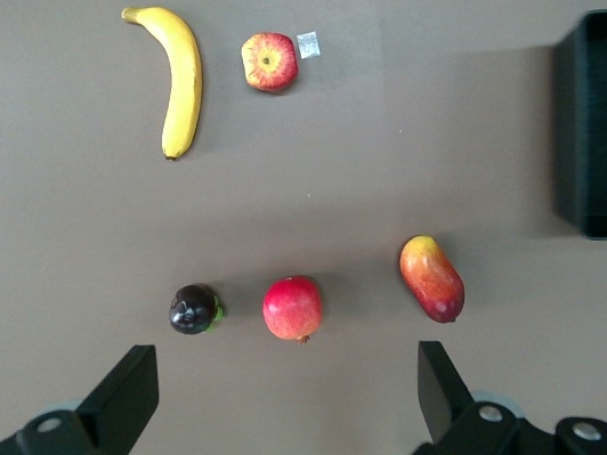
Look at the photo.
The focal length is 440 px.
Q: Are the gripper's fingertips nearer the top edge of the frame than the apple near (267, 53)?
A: No
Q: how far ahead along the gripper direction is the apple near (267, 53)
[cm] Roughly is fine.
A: 35 centimeters
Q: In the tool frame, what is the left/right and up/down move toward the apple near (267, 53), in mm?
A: Left 48 millimeters, then up 183 millimeters
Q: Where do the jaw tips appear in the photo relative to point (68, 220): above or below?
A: Below
